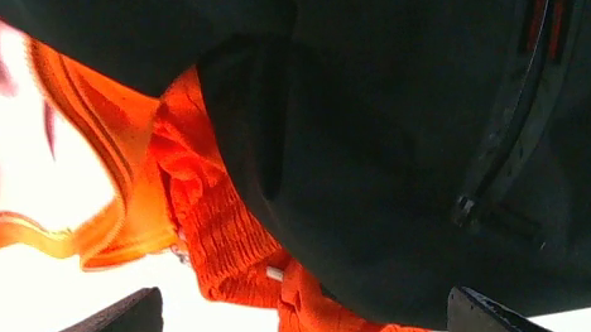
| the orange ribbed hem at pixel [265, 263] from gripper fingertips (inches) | 5 |
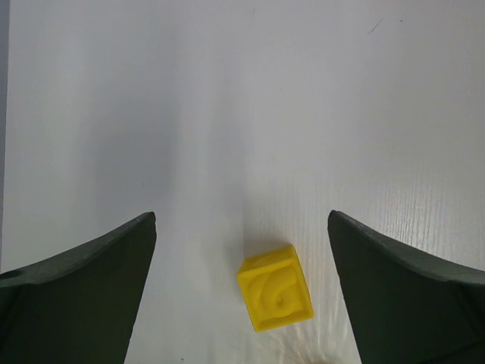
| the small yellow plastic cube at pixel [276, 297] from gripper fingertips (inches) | 5 |
